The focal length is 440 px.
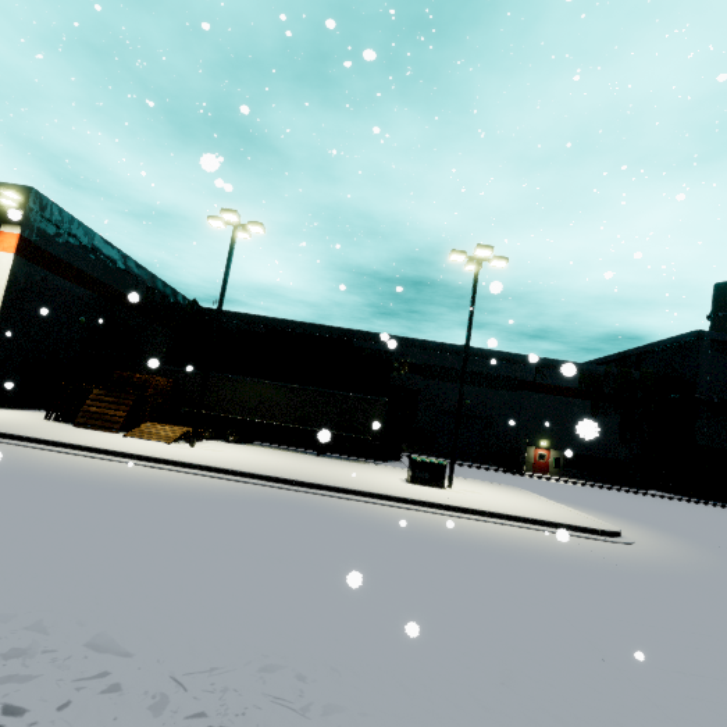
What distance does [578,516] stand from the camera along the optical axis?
1562cm

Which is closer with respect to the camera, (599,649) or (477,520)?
(599,649)

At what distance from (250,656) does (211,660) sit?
13.9 inches

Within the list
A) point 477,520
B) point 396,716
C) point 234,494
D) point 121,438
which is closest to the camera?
point 396,716

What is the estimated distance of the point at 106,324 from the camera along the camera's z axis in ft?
96.9

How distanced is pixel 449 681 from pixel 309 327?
3990 centimetres

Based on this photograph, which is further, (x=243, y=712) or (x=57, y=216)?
(x=57, y=216)

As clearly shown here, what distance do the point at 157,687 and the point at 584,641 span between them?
4960mm

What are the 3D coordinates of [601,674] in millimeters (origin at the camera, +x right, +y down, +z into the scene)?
(2542, 3344, 4769)

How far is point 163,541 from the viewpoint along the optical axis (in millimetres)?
6768

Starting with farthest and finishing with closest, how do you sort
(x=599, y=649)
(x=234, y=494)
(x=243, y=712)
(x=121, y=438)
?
1. (x=121, y=438)
2. (x=234, y=494)
3. (x=599, y=649)
4. (x=243, y=712)

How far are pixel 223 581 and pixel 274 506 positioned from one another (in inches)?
198

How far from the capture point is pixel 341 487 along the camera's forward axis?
1354 cm

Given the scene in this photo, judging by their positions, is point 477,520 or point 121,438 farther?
point 121,438

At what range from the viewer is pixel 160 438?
18.0m

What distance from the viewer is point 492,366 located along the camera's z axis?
4268 centimetres

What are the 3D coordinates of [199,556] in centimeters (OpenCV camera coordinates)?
(-237, 281, 637)

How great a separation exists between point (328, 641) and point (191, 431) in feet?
56.1

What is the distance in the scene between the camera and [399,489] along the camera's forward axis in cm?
1507

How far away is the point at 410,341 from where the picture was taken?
4284 cm

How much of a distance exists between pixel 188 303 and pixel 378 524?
35.9 meters

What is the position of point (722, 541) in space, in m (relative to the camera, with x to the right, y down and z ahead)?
(13.63, 6.81, 17.05)

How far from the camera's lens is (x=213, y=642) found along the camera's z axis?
412 centimetres
